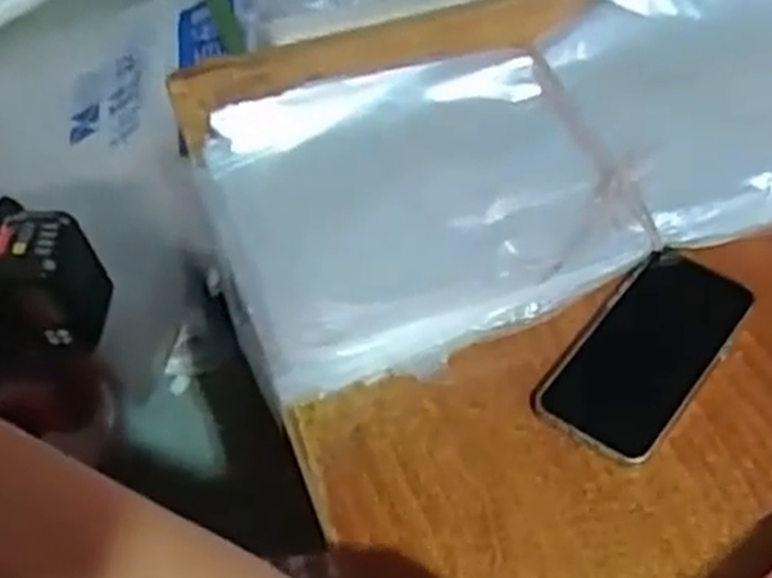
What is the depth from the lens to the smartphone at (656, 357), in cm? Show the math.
Opposite edges: (705, 265), (580, 439)
True span parallel to the image plane ≈ 12.7 cm
Apparent span = √((705 − 580)² + (439 − 265)²) = 214 px
Focal length ≈ 960 px
Depth = focal length × true span ÷ apparent span = 960 × 12.7 ÷ 214 = 57.0 cm
